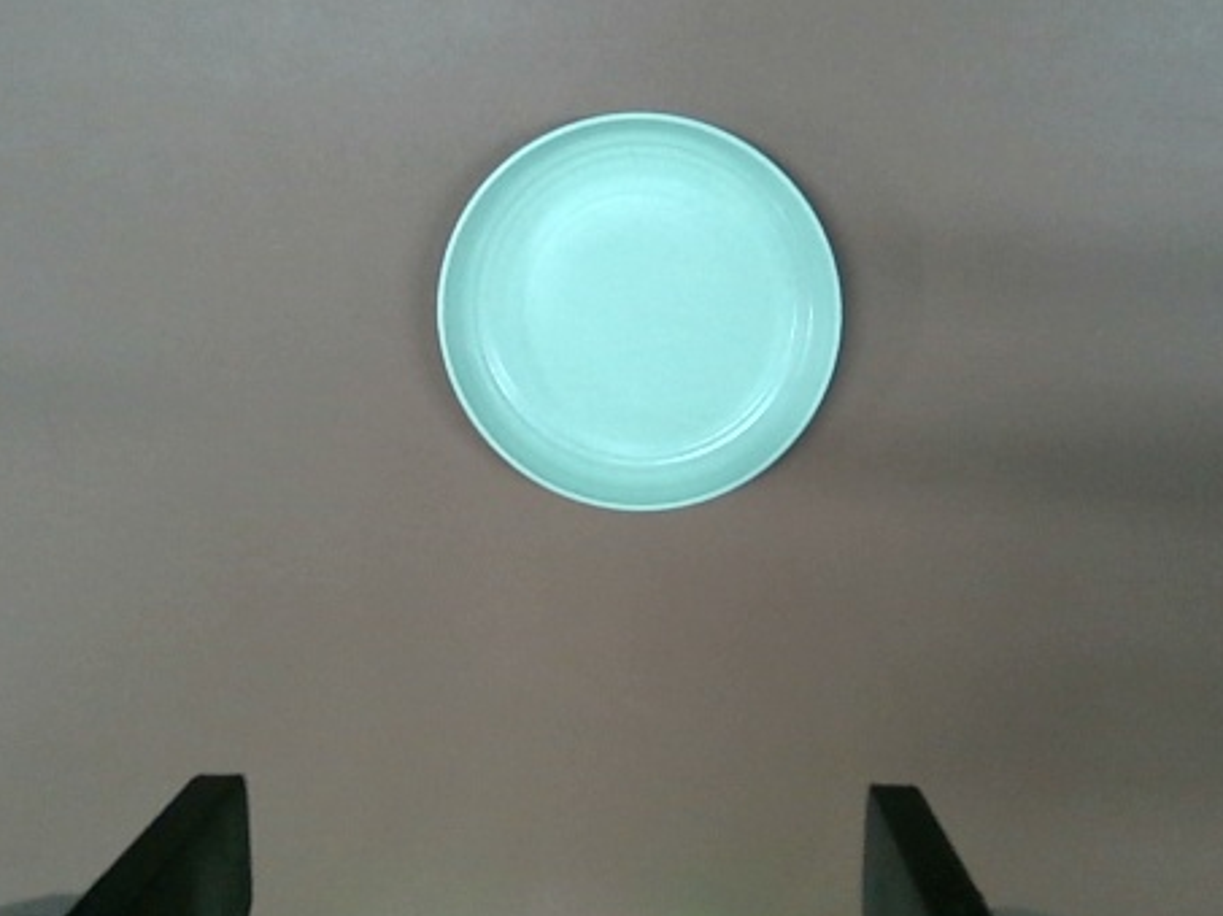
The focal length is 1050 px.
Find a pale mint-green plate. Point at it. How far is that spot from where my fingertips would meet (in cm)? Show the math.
Where the fingertips would meet: at (560, 834), depth ≈ 16.4 cm
Pale mint-green plate: at (638, 285), depth ≈ 53.3 cm
Forward = object depth - fingertip depth = 53.3 - 16.4 = 36.9 cm
Right of the fingertips ≈ 1.6 cm
Down from the fingertips ≈ -14.0 cm
Distance = √(forward² + right² + down²) = √(36.9² + 1.6² + (-14.0)²) = 39.5 cm
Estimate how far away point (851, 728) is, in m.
0.61
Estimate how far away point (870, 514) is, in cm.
56.8
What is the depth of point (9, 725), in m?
0.64
